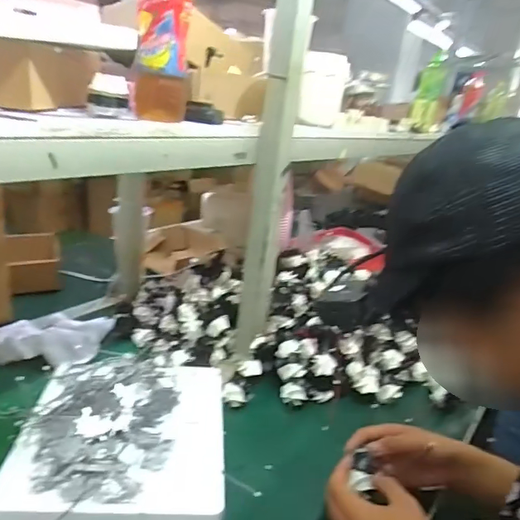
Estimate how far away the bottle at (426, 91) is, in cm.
134.8
